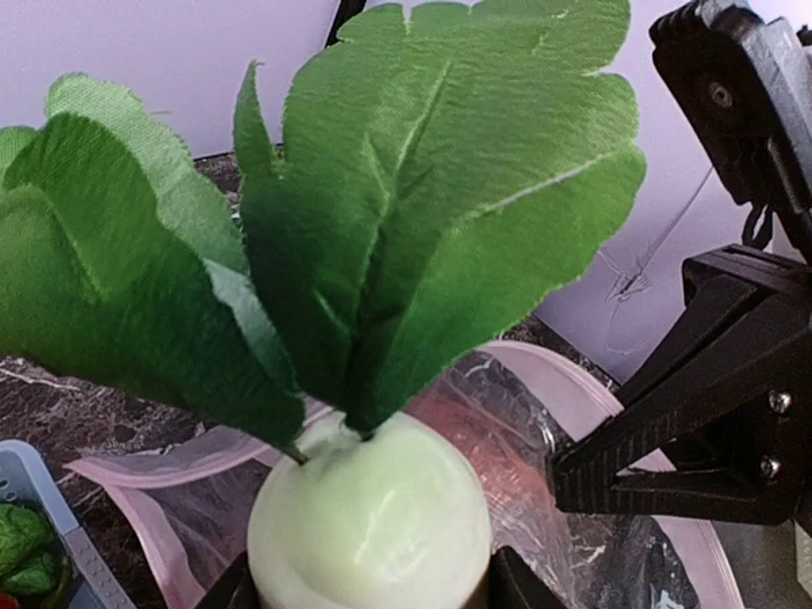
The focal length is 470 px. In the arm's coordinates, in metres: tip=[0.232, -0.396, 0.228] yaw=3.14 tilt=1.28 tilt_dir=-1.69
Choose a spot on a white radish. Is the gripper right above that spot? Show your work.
White radish: pixel (367, 535)
Going straight down, the gripper lands at: (378, 571)
Gap right in the image ≈ -0.014 m
Gap up in the image ≈ -0.006 m (measured parallel to the ground, though from here the point appears above the landing spot)
Image right, in the arm's axes = (cos(yaw), sin(yaw)) = (cos(3.14), sin(3.14)) = (-1.000, 0.002)
Image up, in the arm's axes = (-sin(yaw), cos(yaw)) = (-0.002, -1.000)
Move = gap right × image right + gap up × image up = -0.014 × (-1.000, 0.002) + (-0.006) × (-0.002, -1.000) = (0.014, 0.006) m
New position = tip + move = (0.232, -0.396) + (0.014, 0.006) = (0.246, -0.390) m
Distance to move = √(0.014² + 0.006²) = 0.015 m
Lined up (within 0.02 m)? 0.015 < 0.02, so yes
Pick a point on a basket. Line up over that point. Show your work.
Basket: pixel (0, 477)
Going straight down, the gripper lands at: (378, 571)
Gap right in the image ≈ -0.165 m
Gap up in the image ≈ 0.055 m
Image right, in the arm's axes = (cos(yaw), sin(yaw)) = (cos(3.14), sin(3.14)) = (-1.000, 0.002)
Image up, in the arm's axes = (-sin(yaw), cos(yaw)) = (-0.002, -1.000)
Move = gap right × image right + gap up × image up = -0.165 × (-1.000, 0.002) + 0.055 × (-0.002, -1.000) = (0.165, -0.055) m
New position = tip + move = (0.232, -0.396) + (0.165, -0.055) = (0.397, -0.451) m
Distance to move = √(0.165² + (-0.055)²) = 0.174 m
Lined up already (within 0.02 m)? 0.174 ≥ 0.02, so no
